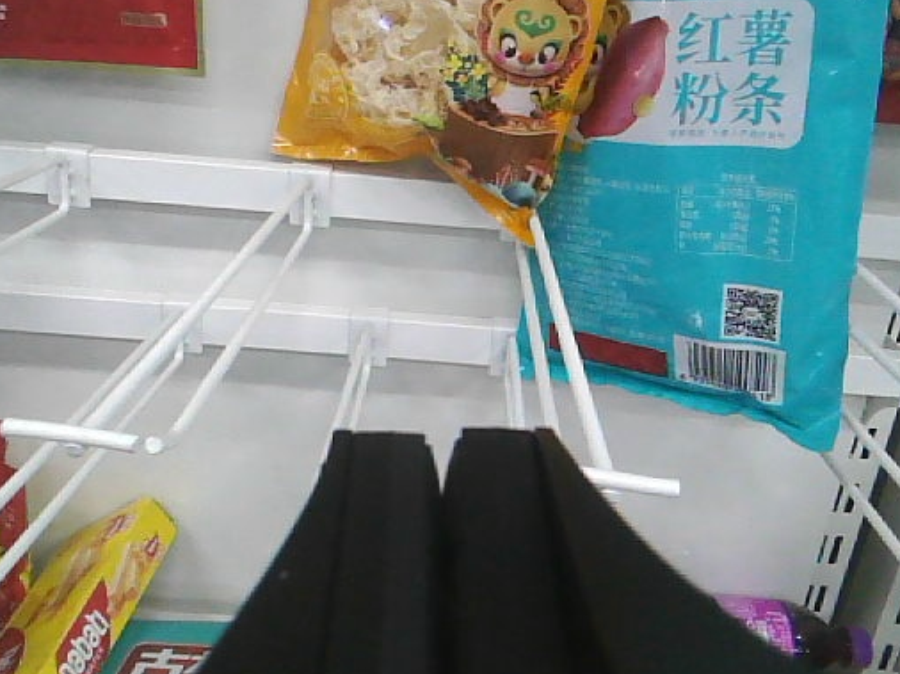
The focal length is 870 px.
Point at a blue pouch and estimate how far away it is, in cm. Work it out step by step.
Position in the image: (701, 217)
Opposite edges: (579, 122), (866, 157)
Apparent size = √((866 - 579)² + (157 - 122)²) = 289 px
Real size ≈ 13.9 cm
Depth = focal length × real size / apparent size = 870 × 13.9 / 289 = 41.8 cm
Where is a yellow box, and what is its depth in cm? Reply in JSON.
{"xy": [45, 660], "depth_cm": 52.2}
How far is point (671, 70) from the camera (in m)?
0.437
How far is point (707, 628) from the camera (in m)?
0.072
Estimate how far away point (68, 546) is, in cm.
65.0
